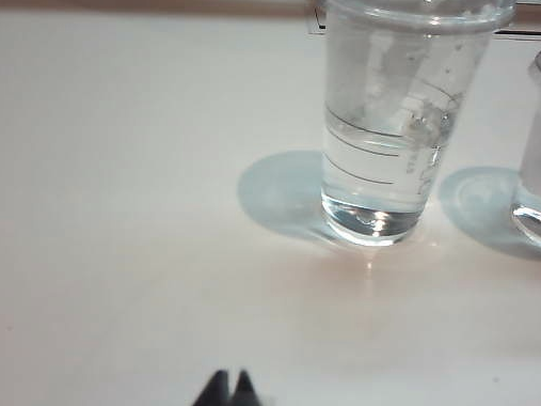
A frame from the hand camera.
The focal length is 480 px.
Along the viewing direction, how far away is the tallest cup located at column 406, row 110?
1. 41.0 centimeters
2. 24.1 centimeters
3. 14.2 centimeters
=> 2.
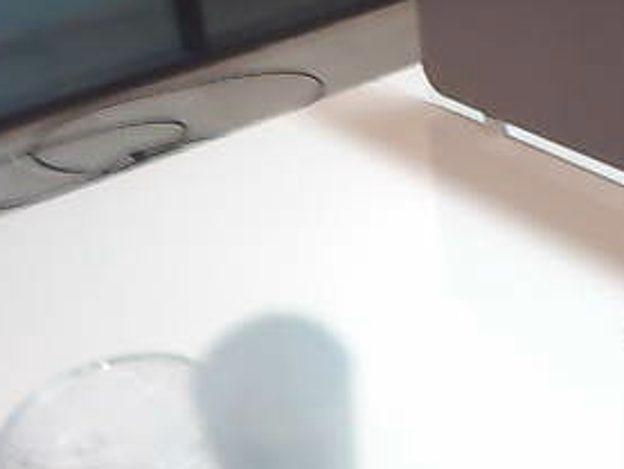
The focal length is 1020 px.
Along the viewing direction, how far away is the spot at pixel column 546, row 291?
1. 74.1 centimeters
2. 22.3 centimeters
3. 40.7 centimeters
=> 1.
